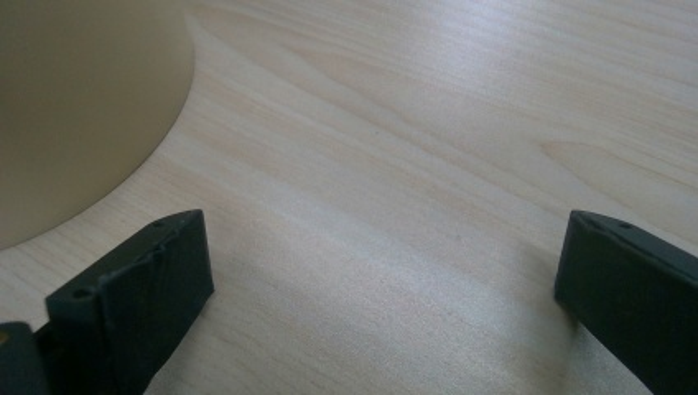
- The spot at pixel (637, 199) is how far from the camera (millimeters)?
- Around 116 mm.
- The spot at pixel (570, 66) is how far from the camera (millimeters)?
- Around 143 mm.
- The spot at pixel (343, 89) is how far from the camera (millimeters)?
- Around 138 mm.
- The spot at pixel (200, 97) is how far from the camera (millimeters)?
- Around 137 mm.
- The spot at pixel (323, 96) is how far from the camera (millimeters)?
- Around 137 mm.
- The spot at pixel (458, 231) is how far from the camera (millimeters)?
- Around 112 mm.
